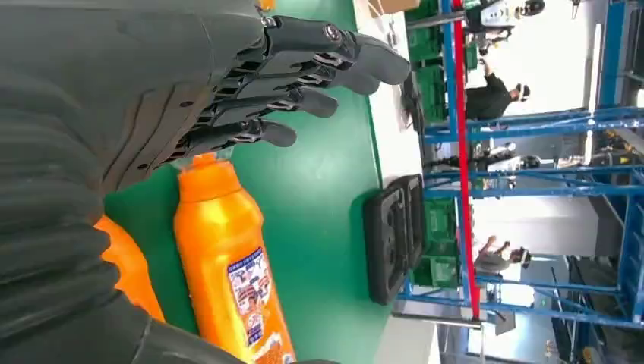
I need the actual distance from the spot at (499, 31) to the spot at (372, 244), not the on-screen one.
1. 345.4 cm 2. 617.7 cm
1.

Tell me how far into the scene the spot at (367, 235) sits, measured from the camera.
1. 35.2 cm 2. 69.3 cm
2.

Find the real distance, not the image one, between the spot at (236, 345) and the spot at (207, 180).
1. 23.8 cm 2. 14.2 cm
2.

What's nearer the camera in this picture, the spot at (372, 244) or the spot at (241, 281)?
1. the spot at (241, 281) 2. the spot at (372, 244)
1.

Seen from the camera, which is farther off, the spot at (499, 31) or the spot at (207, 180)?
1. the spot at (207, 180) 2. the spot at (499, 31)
2.

